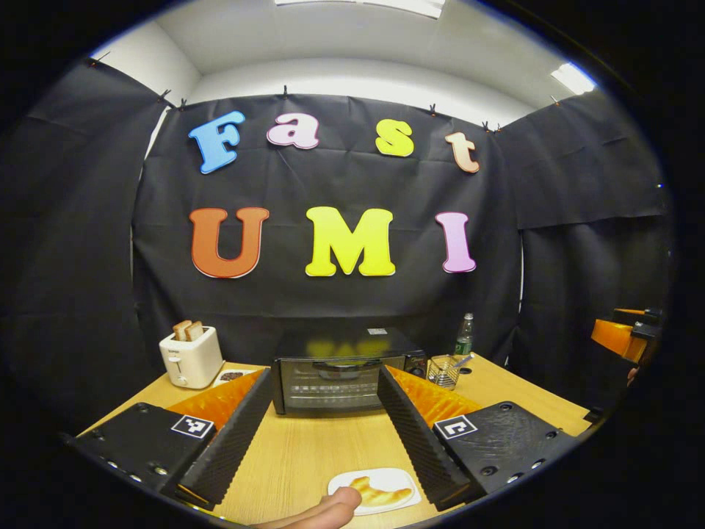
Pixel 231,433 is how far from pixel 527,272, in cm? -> roughly 120.2 cm
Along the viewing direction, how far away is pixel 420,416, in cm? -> 7.8 cm.
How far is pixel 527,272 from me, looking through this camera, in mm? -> I'd say 881 mm.
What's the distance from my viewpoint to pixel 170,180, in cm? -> That's 64.0 cm.
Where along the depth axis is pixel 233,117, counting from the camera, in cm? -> It's 74.5 cm away.
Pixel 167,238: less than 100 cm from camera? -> Yes
